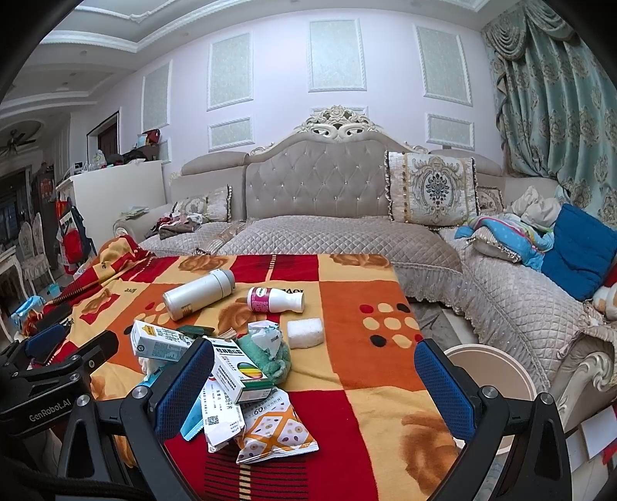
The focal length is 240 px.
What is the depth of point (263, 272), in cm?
65.4
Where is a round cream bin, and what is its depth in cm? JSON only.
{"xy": [490, 370], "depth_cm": 39.4}
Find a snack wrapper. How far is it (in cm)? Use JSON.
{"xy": [270, 432], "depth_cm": 20.3}
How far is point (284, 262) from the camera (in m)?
0.708
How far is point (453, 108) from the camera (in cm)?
141.9
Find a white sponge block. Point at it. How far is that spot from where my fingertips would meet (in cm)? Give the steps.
Where the fingertips would meet: pixel (312, 339), depth ≈ 12.9 cm
White sponge block: pixel (305, 333), depth ≈ 37.3 cm
Ahead = object depth − fingertip depth = 37.3 − 12.9 = 24.4 cm
Right of the fingertips ≈ -0.9 cm
Down from the fingertips ≈ 6.0 cm
Straight-line distance = √(ahead² + right² + down²) = √(24.4² + (-0.9)² + 6.0²) = 25.1 cm
